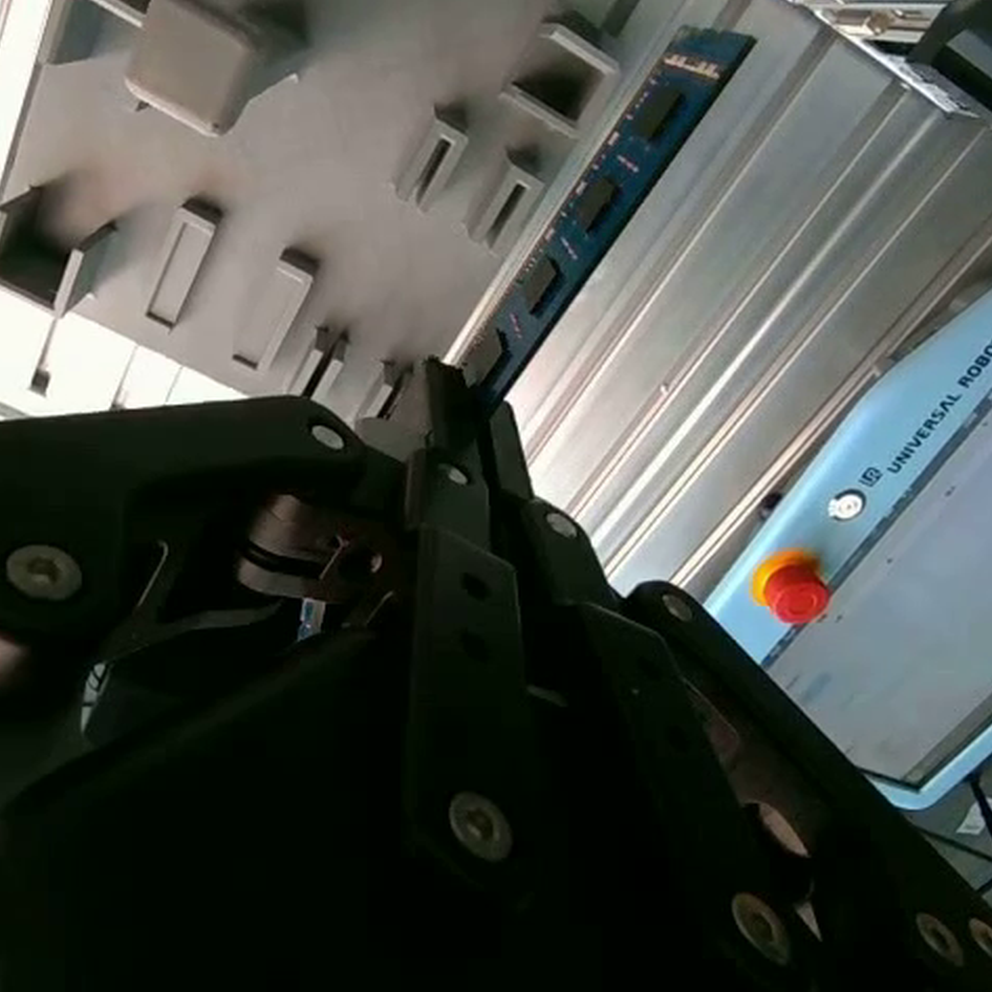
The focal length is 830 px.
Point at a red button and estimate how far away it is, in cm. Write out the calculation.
Pixel: (793, 592)
Edge pixels: (779, 568), (813, 619)
Size in the image = √((813 - 779)² + (619 - 568)²) = 61 px
Real size ≈ 3.0 cm
Distance from the camera = focal length · real size / size in the image = 830 · 3.0 / 61 = 40.8 cm
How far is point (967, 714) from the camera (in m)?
0.495
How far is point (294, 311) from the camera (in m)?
0.378
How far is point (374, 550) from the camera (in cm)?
11.6
